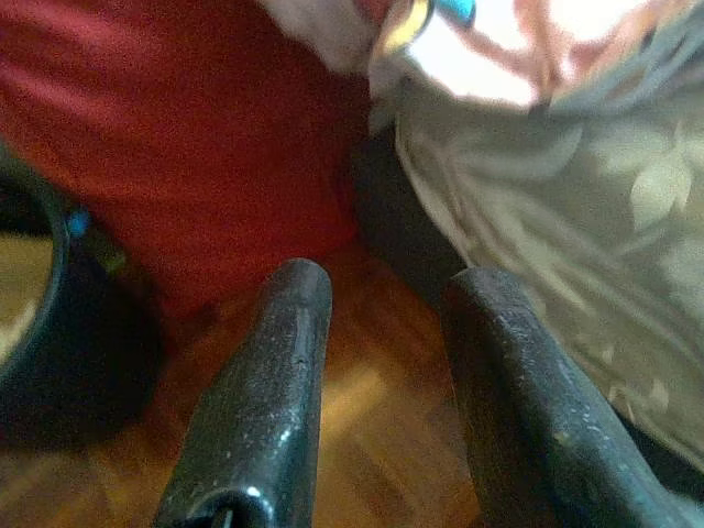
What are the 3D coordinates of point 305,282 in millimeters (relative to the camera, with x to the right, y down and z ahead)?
(-10, 3, 91)

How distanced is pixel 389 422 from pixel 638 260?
16.12 inches

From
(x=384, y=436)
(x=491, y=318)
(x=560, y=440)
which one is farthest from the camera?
(x=384, y=436)

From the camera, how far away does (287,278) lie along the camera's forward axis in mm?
92

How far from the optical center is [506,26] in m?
0.267

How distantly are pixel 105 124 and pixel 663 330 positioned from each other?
488mm

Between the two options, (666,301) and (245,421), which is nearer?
(245,421)

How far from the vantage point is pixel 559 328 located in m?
0.394

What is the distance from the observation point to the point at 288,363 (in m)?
0.065

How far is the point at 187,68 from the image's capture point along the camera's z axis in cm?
40.6

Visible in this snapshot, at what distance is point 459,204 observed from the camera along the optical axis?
395 millimetres

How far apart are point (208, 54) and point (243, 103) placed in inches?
2.50

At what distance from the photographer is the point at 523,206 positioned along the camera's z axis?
340 mm

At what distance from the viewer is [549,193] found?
31.5 cm

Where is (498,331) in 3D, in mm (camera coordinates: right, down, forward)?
(23, 11, 73)

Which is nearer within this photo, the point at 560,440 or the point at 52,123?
the point at 560,440

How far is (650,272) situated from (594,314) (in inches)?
2.83
